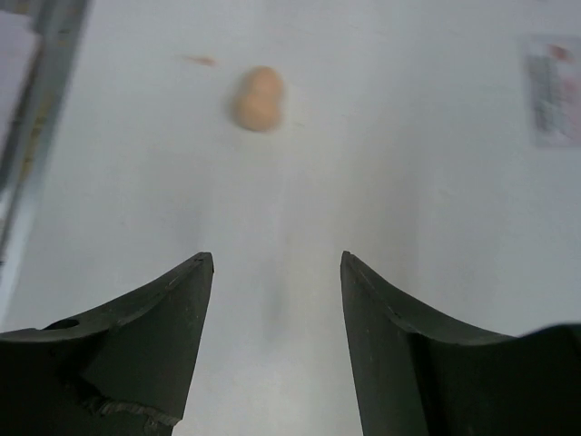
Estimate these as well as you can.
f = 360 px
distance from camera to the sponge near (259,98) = 0.328 m
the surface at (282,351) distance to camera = 0.309 m
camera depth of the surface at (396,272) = 0.334 m
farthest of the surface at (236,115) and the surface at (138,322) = the surface at (236,115)
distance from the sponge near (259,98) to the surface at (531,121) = 0.294 m
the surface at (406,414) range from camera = 0.070 m
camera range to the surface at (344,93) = 0.352 m
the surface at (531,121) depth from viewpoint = 0.379 m
